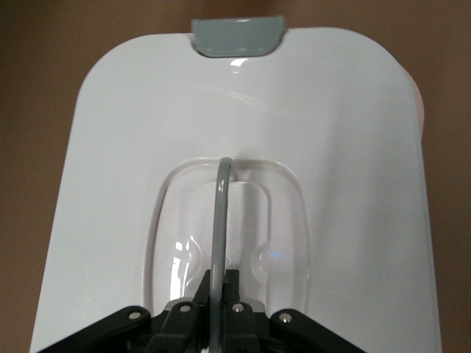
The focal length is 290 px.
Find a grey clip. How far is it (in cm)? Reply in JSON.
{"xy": [255, 36], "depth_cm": 22.7}
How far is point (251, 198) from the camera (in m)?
0.207
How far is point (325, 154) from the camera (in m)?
0.210
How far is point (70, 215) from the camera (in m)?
0.210
